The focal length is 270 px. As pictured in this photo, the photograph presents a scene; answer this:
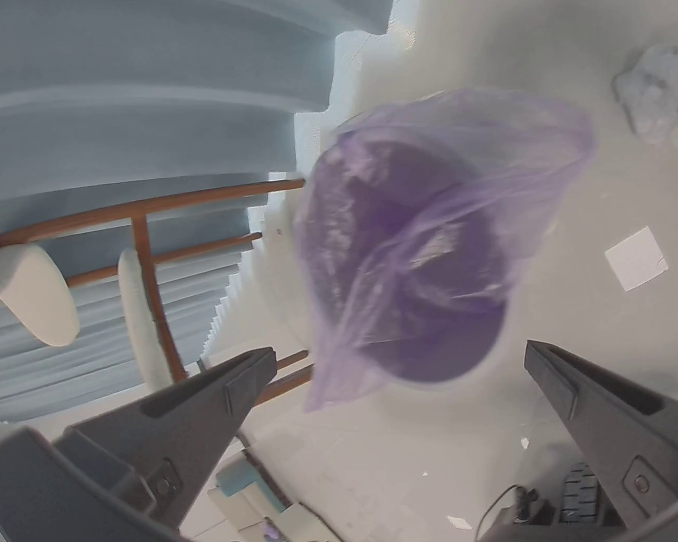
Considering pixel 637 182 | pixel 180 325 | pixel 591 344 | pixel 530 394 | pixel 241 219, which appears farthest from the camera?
pixel 180 325

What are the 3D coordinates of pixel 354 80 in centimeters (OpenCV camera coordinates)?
(1.6, -39.1, 47.8)

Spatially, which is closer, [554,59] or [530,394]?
[554,59]

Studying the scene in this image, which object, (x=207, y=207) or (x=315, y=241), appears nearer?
(x=315, y=241)

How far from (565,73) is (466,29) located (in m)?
0.175

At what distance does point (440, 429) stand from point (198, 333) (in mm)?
1918

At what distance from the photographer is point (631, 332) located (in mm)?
236

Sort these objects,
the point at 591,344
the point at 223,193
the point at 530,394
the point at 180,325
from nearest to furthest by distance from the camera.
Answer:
the point at 591,344 < the point at 530,394 < the point at 223,193 < the point at 180,325

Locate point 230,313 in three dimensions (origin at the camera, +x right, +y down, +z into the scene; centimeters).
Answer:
(-62.9, 25.4, 157.6)

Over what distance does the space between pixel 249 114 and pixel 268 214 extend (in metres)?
0.390

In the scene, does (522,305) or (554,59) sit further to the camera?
(522,305)

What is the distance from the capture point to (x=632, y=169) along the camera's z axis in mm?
186

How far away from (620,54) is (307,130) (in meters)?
0.625

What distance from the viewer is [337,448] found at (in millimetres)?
1079

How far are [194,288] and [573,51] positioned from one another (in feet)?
4.277

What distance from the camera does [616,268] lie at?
0.778 ft

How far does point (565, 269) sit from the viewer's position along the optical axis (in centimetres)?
29.2

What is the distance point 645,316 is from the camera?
0.217 meters

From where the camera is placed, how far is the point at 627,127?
0.173 m

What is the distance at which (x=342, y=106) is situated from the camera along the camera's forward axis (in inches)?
20.53

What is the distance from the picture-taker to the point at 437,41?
322 millimetres

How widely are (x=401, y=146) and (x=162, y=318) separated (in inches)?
25.21

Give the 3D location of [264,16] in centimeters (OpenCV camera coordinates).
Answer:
(-15.1, -40.6, 33.3)
